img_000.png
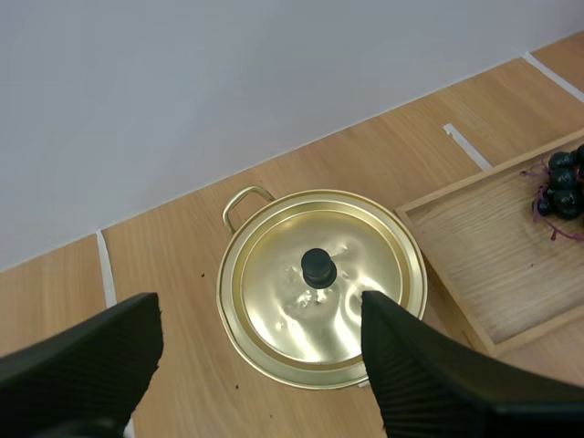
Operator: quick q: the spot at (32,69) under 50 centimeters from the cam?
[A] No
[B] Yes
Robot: [B] Yes
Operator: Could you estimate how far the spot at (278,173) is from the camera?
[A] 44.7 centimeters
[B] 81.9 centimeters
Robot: [A] 44.7 centimeters
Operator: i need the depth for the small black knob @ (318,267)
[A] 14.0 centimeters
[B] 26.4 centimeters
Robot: [B] 26.4 centimeters
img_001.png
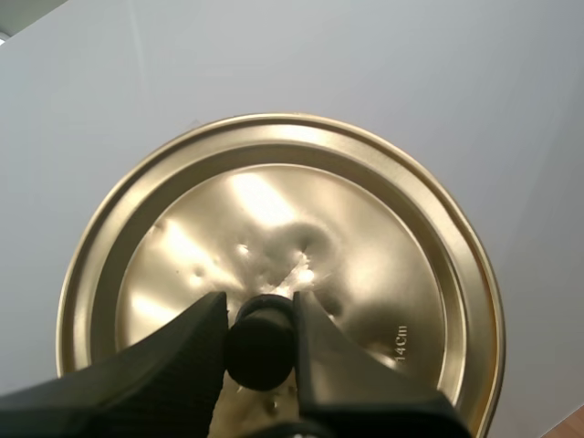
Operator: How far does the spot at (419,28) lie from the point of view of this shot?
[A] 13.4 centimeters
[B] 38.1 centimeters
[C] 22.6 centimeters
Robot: [B] 38.1 centimeters
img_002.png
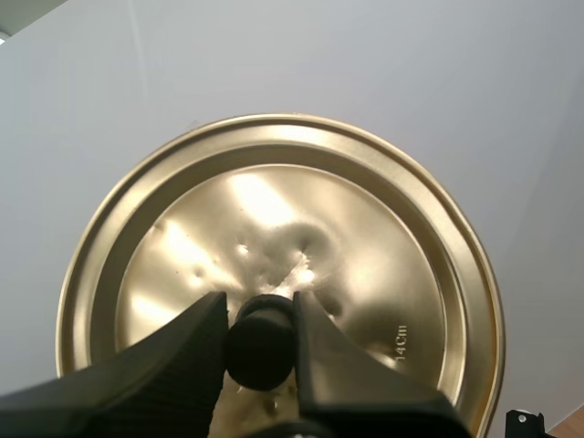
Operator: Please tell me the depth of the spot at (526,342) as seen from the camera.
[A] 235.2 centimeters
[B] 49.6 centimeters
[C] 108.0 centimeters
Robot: [B] 49.6 centimeters
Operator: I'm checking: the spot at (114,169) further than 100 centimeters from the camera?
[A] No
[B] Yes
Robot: [A] No
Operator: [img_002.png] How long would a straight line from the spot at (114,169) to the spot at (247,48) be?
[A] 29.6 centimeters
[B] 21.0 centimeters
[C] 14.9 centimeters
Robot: [B] 21.0 centimeters
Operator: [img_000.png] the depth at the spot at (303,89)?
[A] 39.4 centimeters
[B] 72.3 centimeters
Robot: [A] 39.4 centimeters
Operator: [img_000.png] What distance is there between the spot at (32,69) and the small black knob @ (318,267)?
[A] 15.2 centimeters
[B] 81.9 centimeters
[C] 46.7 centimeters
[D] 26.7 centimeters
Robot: [D] 26.7 centimeters
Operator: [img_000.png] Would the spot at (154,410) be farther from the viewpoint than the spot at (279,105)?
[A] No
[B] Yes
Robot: [A] No
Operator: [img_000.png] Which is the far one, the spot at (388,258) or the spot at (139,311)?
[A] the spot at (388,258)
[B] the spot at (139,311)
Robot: [A] the spot at (388,258)
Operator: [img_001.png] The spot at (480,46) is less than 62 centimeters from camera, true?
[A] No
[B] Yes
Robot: [B] Yes
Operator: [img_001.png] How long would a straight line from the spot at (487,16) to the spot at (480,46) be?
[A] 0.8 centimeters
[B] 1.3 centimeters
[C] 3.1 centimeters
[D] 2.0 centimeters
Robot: [C] 3.1 centimeters
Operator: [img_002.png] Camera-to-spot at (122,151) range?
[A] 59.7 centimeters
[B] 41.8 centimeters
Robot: [B] 41.8 centimeters
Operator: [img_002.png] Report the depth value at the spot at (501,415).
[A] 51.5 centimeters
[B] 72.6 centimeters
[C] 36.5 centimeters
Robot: [A] 51.5 centimeters
